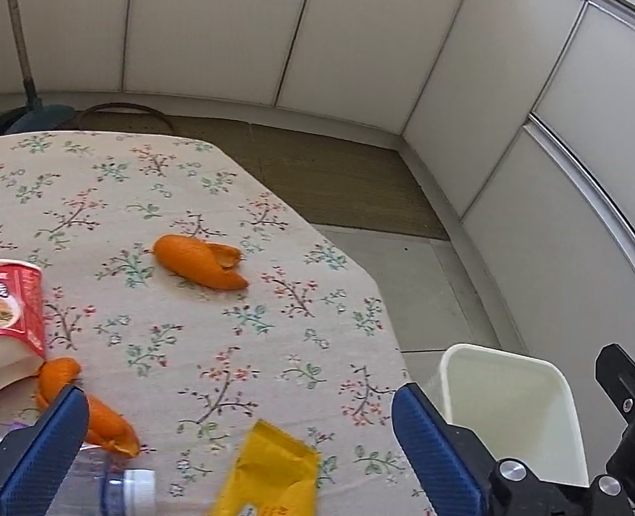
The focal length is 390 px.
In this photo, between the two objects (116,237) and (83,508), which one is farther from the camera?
(116,237)

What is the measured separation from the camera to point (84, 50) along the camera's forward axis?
2.395ft

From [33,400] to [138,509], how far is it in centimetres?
11.7

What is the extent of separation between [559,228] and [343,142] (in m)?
0.702

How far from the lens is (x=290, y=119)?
1.066 m

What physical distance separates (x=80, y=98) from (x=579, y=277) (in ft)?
3.875

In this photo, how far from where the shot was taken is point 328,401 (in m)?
0.298

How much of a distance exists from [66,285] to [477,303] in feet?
2.799

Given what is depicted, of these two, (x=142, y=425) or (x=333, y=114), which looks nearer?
(x=142, y=425)

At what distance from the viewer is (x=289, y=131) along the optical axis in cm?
109.9

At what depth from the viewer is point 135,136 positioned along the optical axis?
1.401 feet

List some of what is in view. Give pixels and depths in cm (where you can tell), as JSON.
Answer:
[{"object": "white bin", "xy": [508, 416], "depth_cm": 46.6}, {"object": "orange peel", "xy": [202, 262], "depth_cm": 32.3}, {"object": "clear plastic bottle", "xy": [109, 495]}, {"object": "floral table", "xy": [179, 198], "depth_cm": 38.8}]

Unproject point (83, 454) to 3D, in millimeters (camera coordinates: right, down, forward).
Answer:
(-125, 109, 169)

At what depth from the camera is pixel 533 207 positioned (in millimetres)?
712

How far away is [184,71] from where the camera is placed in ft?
2.831

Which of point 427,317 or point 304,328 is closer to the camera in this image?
point 304,328

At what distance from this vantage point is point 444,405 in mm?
330

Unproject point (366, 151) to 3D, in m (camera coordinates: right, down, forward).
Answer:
(0.156, -0.325, 1.173)
